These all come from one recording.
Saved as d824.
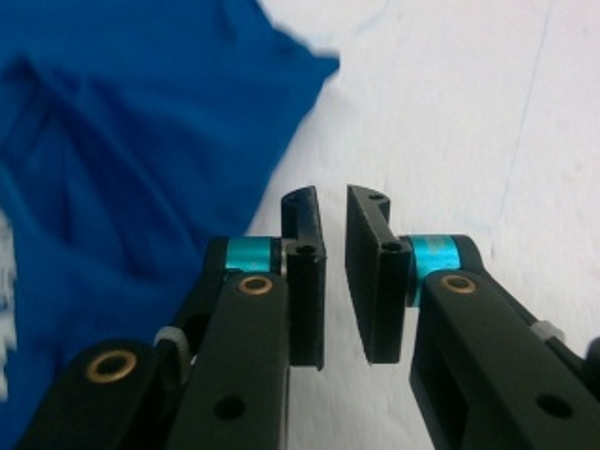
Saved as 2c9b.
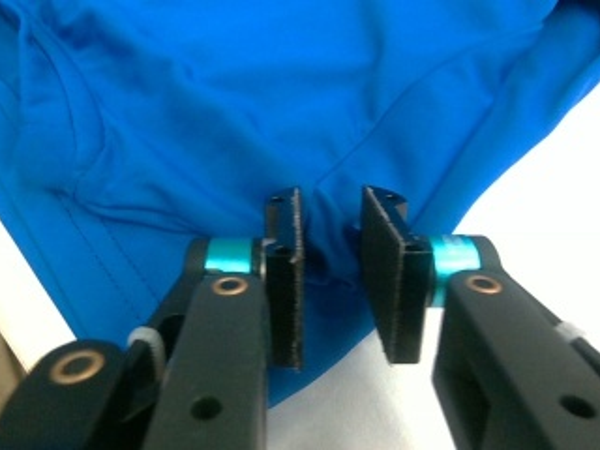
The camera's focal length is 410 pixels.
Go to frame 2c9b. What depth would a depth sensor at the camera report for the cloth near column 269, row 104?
about 6.3 inches
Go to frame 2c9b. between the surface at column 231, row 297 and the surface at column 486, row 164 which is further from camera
the surface at column 486, row 164
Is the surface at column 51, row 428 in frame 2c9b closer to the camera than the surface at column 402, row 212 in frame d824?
yes
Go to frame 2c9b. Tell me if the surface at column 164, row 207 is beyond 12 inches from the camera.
no
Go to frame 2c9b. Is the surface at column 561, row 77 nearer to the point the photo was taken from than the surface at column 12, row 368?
yes
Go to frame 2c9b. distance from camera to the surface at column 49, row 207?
about 5.5 inches
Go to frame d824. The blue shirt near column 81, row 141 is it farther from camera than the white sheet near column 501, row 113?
no
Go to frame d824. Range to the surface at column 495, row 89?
about 6.8 inches
